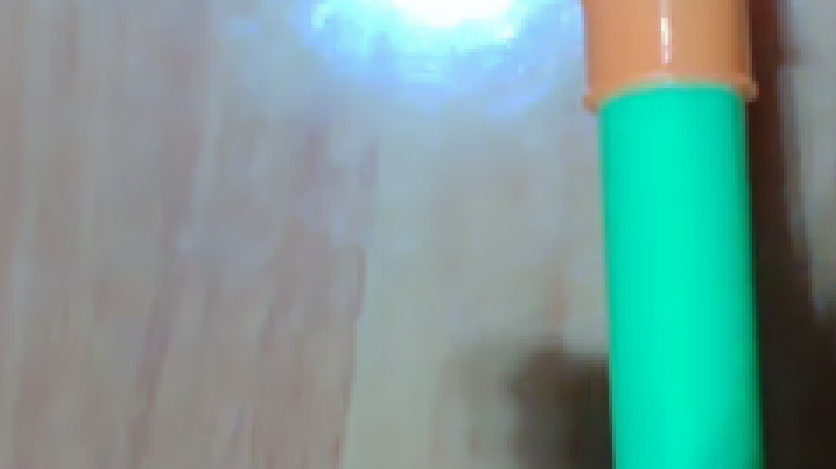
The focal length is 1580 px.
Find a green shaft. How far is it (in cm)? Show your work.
Location: (680, 204)
Endpoints: (612, 436), (759, 429)
Size in the image = sqrt((759 - 612)**2 + (436 - 429)**2) = 147 px
Actual size ~ 1.7 cm
Depth = focal length * actual size / size in the image = 1580 * 1.7 / 147 = 18.3 cm
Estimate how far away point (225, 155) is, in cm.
27.5
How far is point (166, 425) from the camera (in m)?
0.289
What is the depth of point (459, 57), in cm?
26.3
